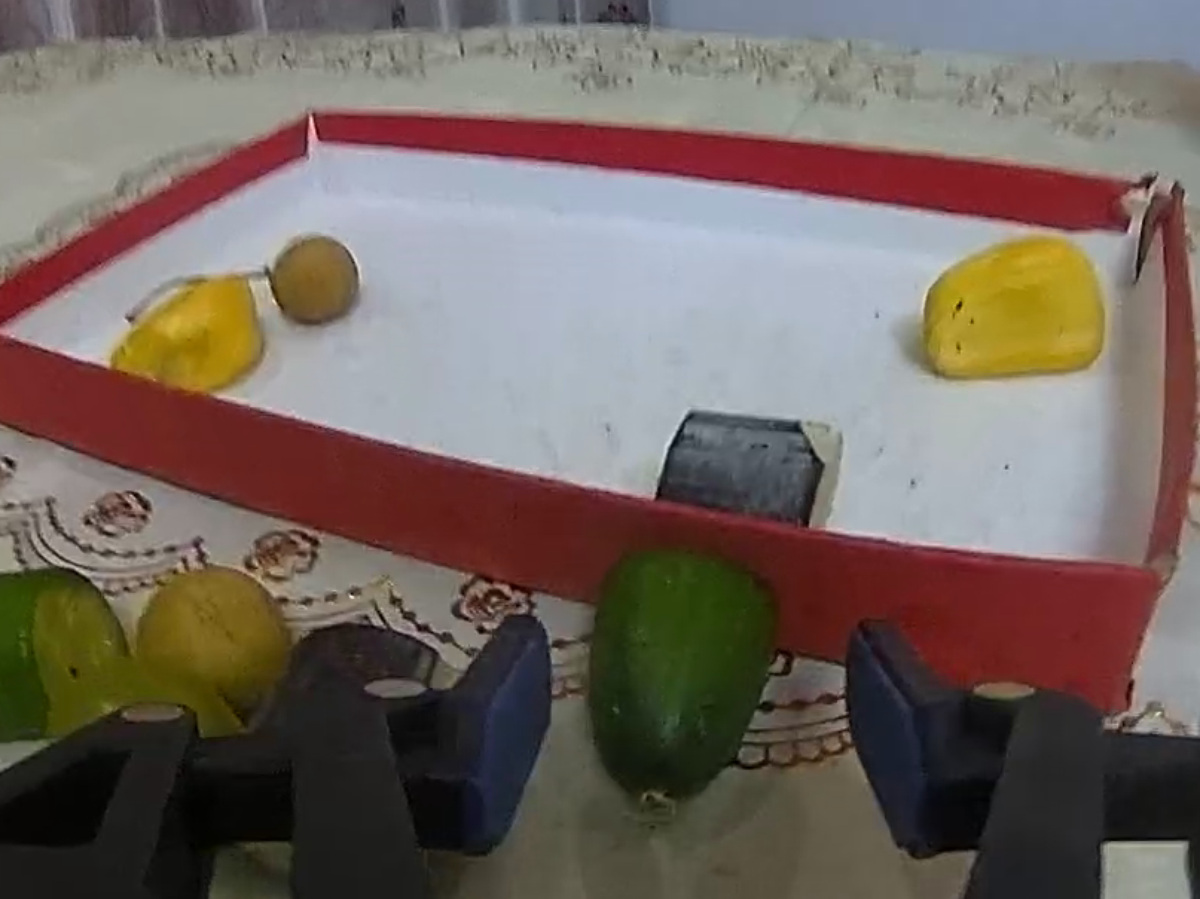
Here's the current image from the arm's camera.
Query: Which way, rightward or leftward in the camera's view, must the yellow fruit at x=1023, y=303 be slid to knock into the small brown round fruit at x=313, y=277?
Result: leftward
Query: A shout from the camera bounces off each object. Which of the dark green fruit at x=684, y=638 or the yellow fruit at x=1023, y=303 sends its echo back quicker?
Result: the dark green fruit
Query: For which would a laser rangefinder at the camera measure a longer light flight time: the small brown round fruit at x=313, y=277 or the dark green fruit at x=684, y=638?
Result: the small brown round fruit
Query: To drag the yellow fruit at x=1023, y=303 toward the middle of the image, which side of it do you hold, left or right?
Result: left
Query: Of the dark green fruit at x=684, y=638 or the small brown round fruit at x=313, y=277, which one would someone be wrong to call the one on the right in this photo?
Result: the small brown round fruit
